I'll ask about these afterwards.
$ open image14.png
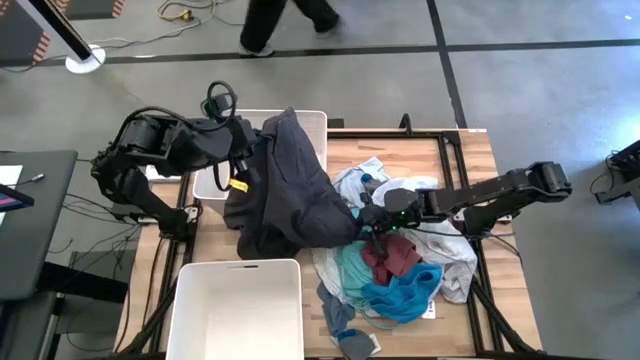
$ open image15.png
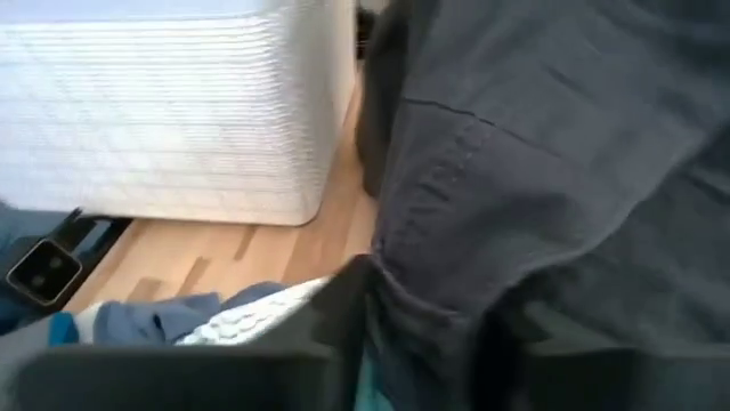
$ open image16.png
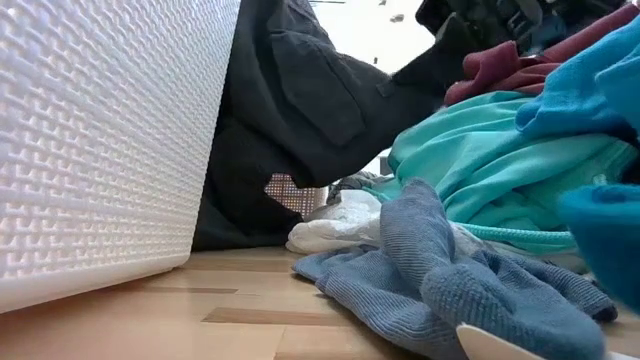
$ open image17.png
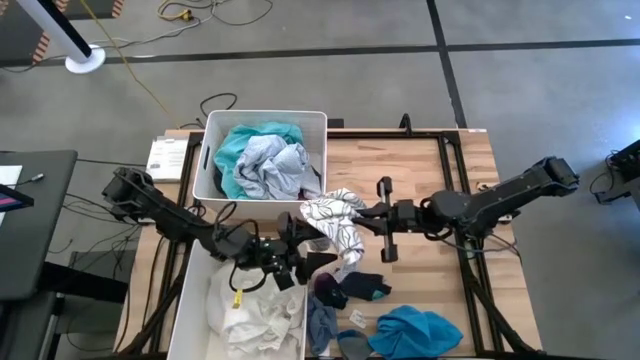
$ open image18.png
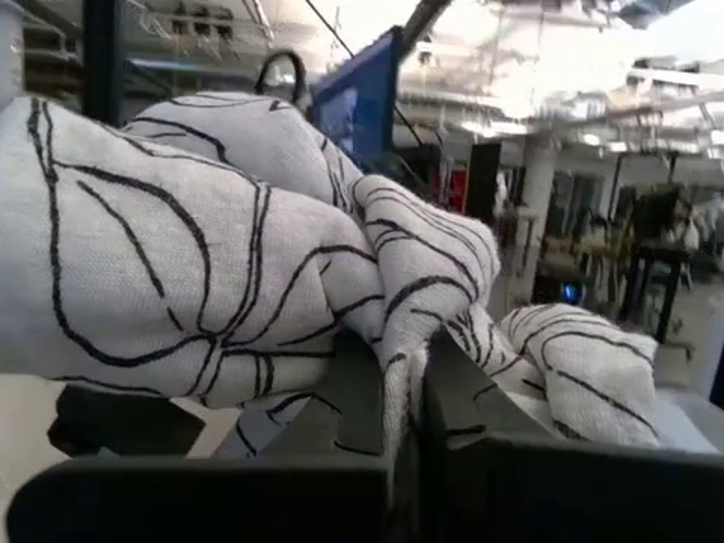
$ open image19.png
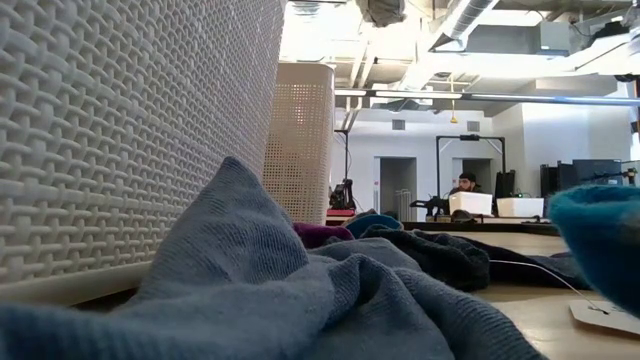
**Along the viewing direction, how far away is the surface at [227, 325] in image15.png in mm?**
254

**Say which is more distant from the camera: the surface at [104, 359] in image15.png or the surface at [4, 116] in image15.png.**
surface at [4, 116] in image15.png

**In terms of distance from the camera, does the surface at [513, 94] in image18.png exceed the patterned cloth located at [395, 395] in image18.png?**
Yep.

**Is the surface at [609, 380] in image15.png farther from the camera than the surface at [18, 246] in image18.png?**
Nope.

